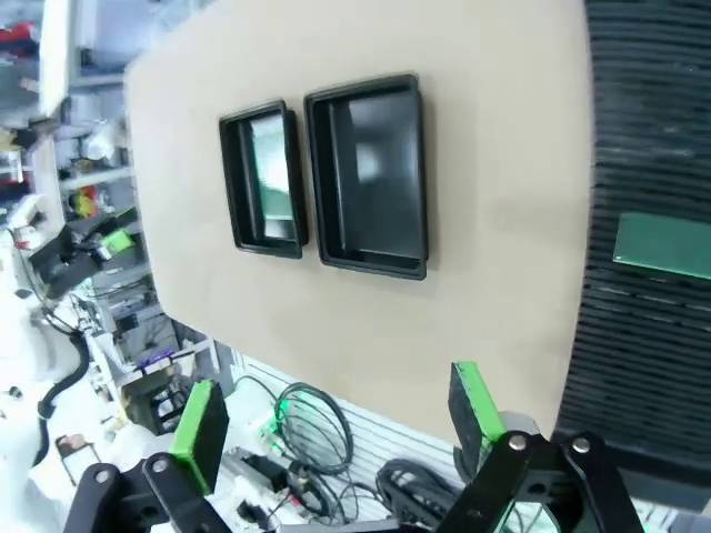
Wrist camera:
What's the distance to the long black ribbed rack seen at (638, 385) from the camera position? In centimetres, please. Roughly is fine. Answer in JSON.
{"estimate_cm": 27}

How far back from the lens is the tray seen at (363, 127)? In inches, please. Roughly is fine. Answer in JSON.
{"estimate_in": 16}

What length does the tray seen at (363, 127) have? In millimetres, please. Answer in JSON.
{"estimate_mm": 189}

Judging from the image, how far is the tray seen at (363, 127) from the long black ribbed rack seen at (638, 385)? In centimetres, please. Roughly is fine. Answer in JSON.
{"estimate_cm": 36}

